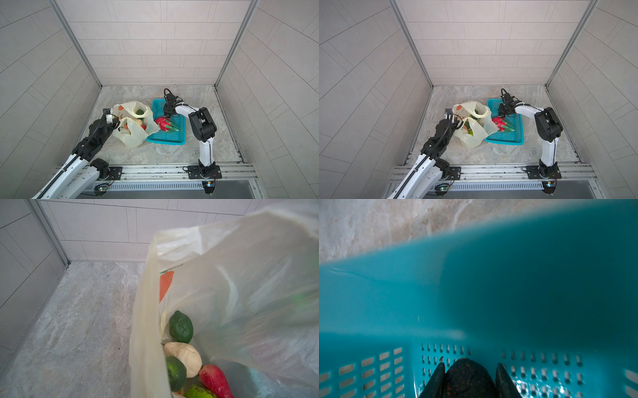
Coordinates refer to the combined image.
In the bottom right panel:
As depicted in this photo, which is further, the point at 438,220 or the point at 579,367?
the point at 438,220

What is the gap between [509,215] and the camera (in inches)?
4.31

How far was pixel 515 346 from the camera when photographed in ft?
0.36

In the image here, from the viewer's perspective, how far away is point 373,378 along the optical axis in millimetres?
118

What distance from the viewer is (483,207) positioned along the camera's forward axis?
0.12 meters

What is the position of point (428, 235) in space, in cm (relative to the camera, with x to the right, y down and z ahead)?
(-5.6, -7.7, 13.7)

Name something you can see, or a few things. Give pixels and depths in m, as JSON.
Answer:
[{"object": "dark brown fruit", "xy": [467, 380], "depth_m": 0.074}]

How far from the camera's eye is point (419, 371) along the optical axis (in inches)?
5.65

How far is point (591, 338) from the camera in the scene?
0.09 m

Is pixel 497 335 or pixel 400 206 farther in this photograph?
pixel 400 206

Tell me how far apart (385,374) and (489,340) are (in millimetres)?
123

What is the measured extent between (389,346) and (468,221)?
0.532ft

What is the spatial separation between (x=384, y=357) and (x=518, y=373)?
15.0cm

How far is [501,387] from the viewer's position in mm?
67

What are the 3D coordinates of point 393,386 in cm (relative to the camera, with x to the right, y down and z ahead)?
(-9.4, 9.1, 13.0)

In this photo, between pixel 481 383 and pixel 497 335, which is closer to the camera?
pixel 481 383

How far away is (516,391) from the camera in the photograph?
6.3cm

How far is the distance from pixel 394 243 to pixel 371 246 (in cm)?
4.6
